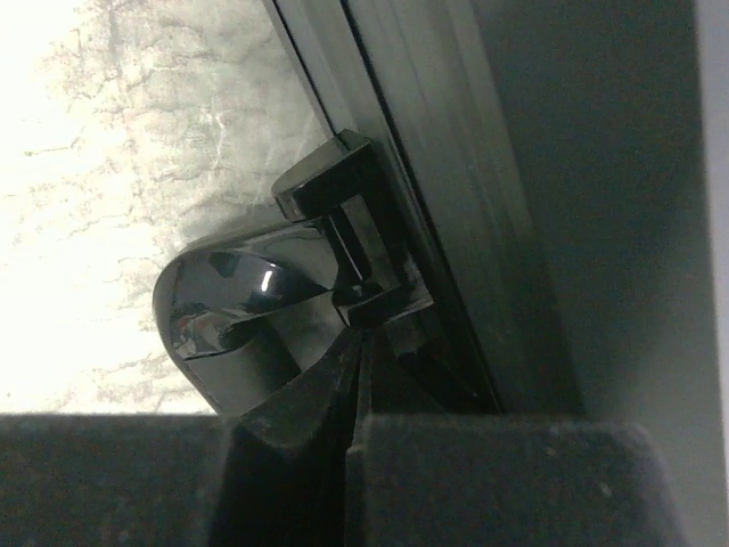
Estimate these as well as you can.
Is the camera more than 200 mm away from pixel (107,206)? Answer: no
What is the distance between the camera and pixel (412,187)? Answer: Seen from the camera, pixel (412,187) lies at a depth of 76 mm.
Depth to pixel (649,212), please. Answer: From where the picture was taken, pixel (649,212) is about 43 mm away.
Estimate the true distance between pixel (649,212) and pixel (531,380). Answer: Measured in 3D, the distance from pixel (649,212) to pixel (531,380) is 35 mm.
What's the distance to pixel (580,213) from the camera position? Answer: The distance between the camera and pixel (580,213) comes out to 45 mm.
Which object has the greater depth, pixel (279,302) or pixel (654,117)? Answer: When pixel (279,302) and pixel (654,117) are compared by camera distance, the farther is pixel (279,302).
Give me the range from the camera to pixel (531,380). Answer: From the look of it, pixel (531,380) is 71 mm from the camera.
